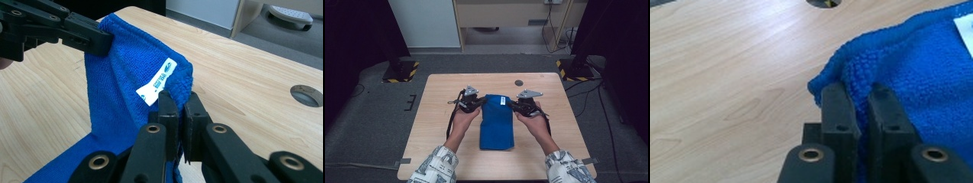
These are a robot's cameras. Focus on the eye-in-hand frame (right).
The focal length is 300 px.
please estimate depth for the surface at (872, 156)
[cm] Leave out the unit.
8.5
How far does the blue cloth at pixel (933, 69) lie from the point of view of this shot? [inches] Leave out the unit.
4.3
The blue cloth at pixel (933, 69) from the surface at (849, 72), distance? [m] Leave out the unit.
0.036
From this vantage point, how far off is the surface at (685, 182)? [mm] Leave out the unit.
225
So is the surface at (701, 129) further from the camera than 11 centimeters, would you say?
Yes.
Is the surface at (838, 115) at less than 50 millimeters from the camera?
No.
